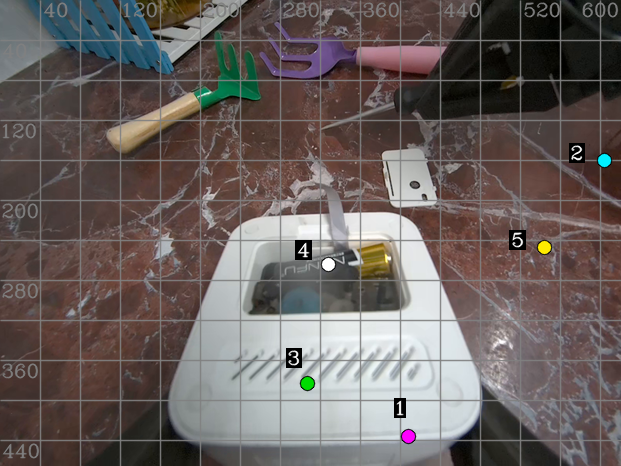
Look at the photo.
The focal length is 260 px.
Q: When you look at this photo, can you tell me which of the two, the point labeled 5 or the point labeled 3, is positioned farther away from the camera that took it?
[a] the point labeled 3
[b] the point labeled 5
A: [b] the point labeled 5
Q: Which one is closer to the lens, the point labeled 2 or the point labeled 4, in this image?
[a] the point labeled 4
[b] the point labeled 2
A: [a] the point labeled 4
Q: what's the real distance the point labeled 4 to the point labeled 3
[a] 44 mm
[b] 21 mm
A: [a] 44 mm
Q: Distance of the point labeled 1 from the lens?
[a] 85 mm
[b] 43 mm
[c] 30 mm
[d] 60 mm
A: [d] 60 mm
